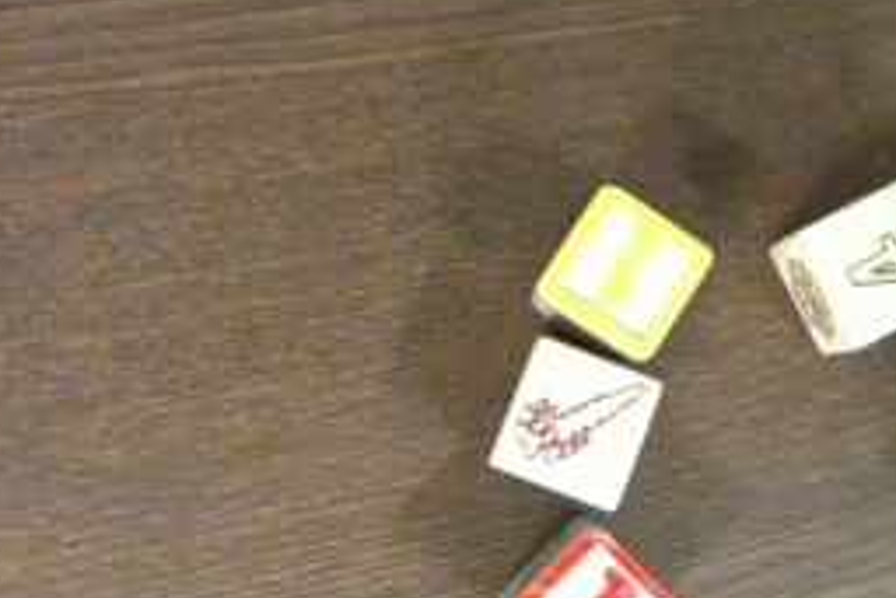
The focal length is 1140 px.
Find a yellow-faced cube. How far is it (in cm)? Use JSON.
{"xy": [624, 267], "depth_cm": 25.2}
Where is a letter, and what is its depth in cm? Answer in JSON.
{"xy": [862, 267], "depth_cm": 26.0}
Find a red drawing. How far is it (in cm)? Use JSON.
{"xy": [575, 421], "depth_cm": 24.9}
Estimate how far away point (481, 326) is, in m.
0.279
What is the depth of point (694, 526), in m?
0.280
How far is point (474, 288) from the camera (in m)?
0.280
